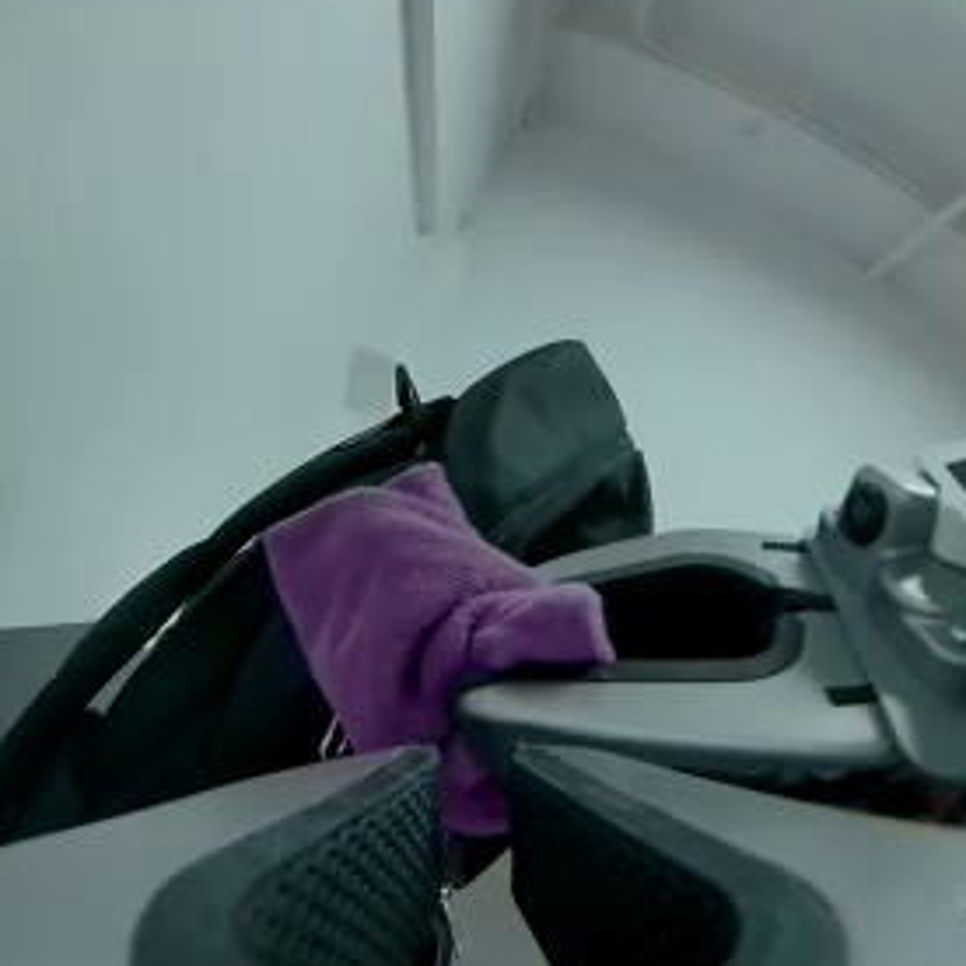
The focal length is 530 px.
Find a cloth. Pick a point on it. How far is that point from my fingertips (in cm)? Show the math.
Where the fingertips would meet: pixel (512, 741), depth ≈ 11.0 cm
Cloth: pixel (390, 600), depth ≈ 13.3 cm
Ahead = object depth − fingertip depth = 13.3 − 11.0 = 2.3 cm
Right of the fingertips ≈ -3.0 cm
Down from the fingertips ≈ -2.7 cm
Total distance = √(ahead² + right² + down²) = √(2.3² + (-3.0)² + (-2.7)²) = 4.6 cm
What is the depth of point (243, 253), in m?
0.842
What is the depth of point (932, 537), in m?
0.117
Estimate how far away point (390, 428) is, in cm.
28.1
